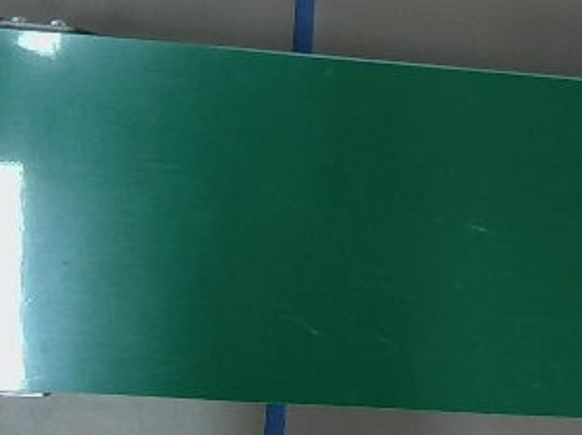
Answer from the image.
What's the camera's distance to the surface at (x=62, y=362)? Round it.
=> Approximately 38 cm
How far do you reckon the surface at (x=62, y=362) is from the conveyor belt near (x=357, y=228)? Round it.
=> Approximately 13 cm
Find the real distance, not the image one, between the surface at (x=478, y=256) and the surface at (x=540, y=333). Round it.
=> Approximately 4 cm
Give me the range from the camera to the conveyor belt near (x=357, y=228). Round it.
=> Approximately 38 cm
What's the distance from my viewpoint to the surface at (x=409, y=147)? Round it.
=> Approximately 38 cm
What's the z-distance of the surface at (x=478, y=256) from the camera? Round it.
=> Approximately 39 cm
